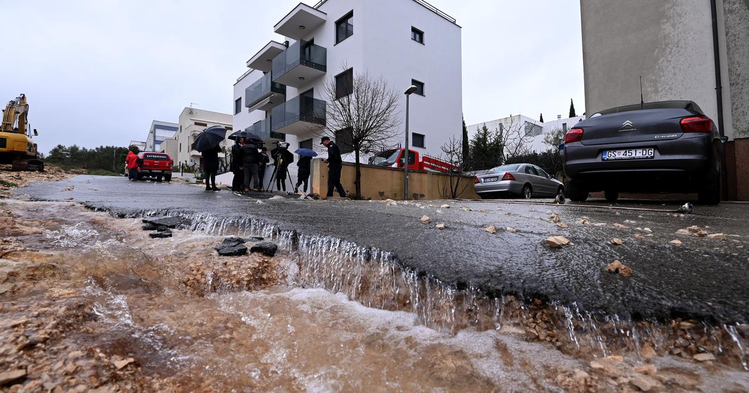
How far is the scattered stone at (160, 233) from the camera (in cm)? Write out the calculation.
Endpoints: (149, 233), (172, 232)
True span ≈ 22.3 cm
Span in pixels = √((172 - 149)² + (233 - 232)²) = 23 px
Focal length ≈ 370 px
Distance = focal length × true span / span in pixels = 370 × 22.3 / 23 = 358.7 cm
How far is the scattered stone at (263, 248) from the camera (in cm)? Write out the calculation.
Endpoints: (251, 246), (276, 252)
True span ≈ 21.6 cm
Span in pixels = √((276 - 251)² + (252 - 246)²) = 26 px
Distance = focal length × true span / span in pixels = 370 × 21.6 / 26 = 307.4 cm
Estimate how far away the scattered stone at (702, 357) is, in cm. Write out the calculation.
Endpoints: (693, 358), (714, 356)
True span ≈ 8.3 cm
Span in pixels = √((714 - 693)² + (358 - 356)²) = 21 px
Distance = focal length × true span / span in pixels = 370 × 8.3 / 21 = 146.2 cm
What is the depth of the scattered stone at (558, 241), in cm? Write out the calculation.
Endpoints: (544, 242), (572, 242)
True span ≈ 21.7 cm
Span in pixels = 572 - 544 = 28 px
Distance = focal length × true span / span in pixels = 370 × 21.7 / 28 = 286.8 cm
